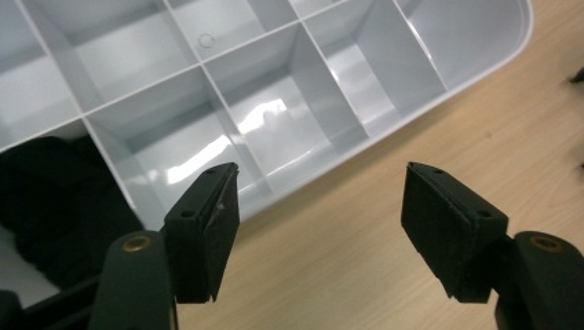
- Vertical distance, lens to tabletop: 21 centimetres
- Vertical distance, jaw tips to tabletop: 10 centimetres
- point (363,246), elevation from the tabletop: 0 centimetres
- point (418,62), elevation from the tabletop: 5 centimetres
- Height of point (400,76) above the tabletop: 3 centimetres
